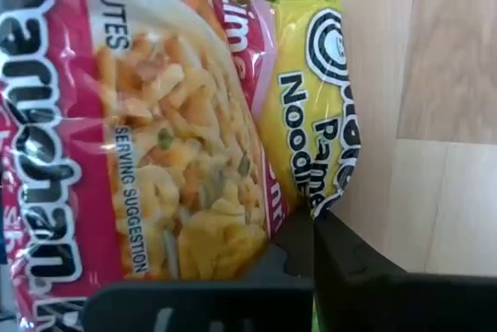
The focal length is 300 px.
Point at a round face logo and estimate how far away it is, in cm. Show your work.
Location: (326, 54)
Edges: (306, 50), (344, 45)
Apparent size = √((344 − 306)² + (50 − 45)²) = 38 px
Real size ≈ 1.1 cm
Depth = focal length × real size ÷ apparent size = 300 × 1.1 ÷ 38 = 8.7 cm
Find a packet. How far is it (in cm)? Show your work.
Location: (297, 88)
Edges: (252, 113), (348, 78)
Apparent size = √((348 − 252)² + (113 − 78)²) = 102 px
Real size ≈ 2.9 cm
Depth = focal length × real size ÷ apparent size = 300 × 2.9 ÷ 102 = 8.5 cm
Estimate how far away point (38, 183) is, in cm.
6.0
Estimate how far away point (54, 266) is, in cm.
6.4
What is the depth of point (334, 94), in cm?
8.5
